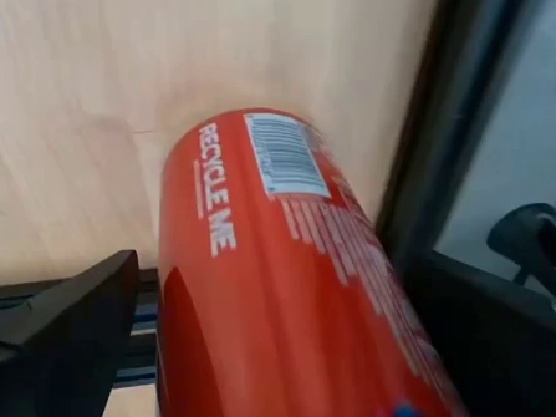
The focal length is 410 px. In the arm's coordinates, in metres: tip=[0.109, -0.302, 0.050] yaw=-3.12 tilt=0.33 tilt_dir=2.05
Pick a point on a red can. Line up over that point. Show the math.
Red can: pixel (295, 346)
Spot straight below the gripper: (233, 151)
Offset right in the image ≈ -0.004 m
Offset up in the image ≈ 0.015 m (as if seen from straight overhead; perspective puts the point's pixel below the landing spot)
Image right, in the arm's axes = (cos(yaw), sin(yaw)) = (cos(-3.12), sin(-3.12)) = (-1.000, -0.022)
Image up, in the arm's axes = (-sin(yaw), cos(yaw)) = (0.022, -1.000)
Move = offset right · image right + offset up · image up = -0.004 · (-1.000, -0.022) + 0.015 · (0.022, -1.000) = (0.004, -0.015) m
New position = tip + move = (0.109, -0.302) + (0.004, -0.015) = (0.113, -0.317) m
Distance to move = √(0.004² + (-0.015)²) = 0.016 m
Already lined up (within 0.02 m)? 0.016 < 0.02, so yes
